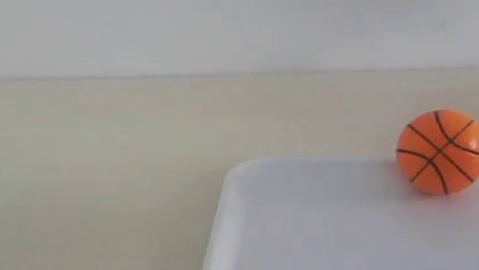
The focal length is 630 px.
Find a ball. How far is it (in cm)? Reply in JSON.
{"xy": [443, 149], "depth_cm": 42.3}
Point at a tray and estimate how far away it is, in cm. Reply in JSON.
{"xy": [360, 266], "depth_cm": 39.1}
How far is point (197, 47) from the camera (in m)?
0.661
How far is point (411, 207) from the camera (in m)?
0.438
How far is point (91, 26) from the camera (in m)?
0.665
